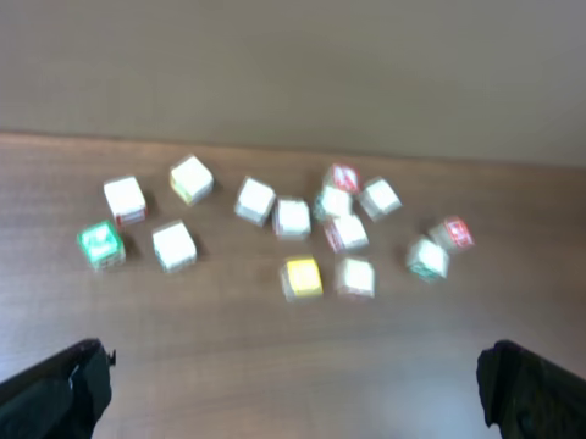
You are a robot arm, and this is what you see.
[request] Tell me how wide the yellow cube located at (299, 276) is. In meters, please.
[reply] Just about 0.036 m.
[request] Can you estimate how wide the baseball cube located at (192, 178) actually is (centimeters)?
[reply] Maybe 3.7 cm.
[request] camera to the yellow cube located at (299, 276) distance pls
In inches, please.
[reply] 15.3 in from the camera.
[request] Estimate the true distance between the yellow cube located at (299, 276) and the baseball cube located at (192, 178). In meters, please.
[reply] Looks like 0.144 m.
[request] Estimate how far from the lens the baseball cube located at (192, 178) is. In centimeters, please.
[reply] Around 39.4 cm.
